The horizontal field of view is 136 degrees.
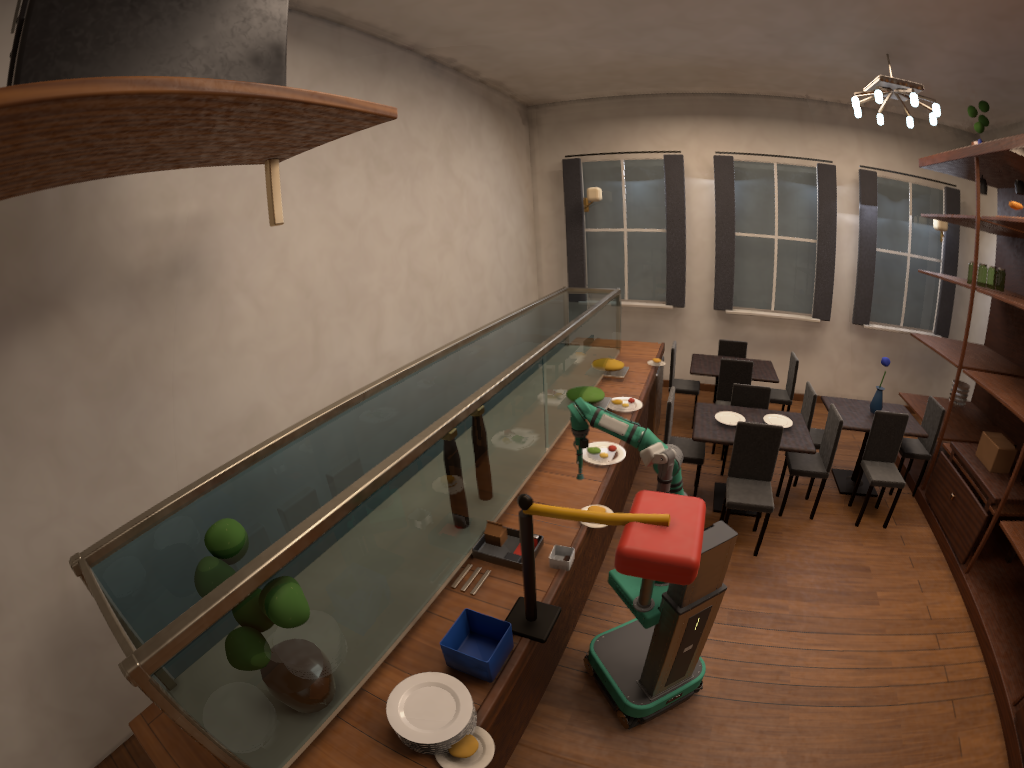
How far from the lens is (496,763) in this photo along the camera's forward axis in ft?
4.503

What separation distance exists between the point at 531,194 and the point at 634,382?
139.03 inches

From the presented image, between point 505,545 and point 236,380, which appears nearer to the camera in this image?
point 505,545

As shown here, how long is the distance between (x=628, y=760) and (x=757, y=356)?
5165 millimetres

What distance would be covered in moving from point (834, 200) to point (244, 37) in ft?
18.951

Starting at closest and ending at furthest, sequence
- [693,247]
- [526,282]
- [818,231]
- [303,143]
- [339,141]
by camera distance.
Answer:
[303,143], [339,141], [818,231], [693,247], [526,282]

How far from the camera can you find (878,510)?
9.271 feet

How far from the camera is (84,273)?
1270 mm

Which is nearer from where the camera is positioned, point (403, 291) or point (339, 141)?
point (339, 141)

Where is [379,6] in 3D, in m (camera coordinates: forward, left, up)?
(2.155, 0.948, 2.700)

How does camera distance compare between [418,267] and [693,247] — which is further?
[693,247]

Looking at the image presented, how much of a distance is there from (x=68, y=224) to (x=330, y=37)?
2.254 meters

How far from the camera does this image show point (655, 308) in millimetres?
5658

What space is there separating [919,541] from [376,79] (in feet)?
19.568

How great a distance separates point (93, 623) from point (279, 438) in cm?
171.6

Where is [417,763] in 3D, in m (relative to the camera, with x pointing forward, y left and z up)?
(0.899, 0.276, -1.109)

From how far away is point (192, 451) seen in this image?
194.8 cm

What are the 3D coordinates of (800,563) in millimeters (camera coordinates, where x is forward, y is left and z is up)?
(2538, -2157, -1342)

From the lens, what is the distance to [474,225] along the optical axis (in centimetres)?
449.0

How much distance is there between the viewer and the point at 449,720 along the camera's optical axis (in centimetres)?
96.7

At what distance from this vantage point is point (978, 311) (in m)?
3.283

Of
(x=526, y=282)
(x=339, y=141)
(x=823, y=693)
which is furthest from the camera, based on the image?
(x=526, y=282)

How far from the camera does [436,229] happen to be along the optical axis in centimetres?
388.0
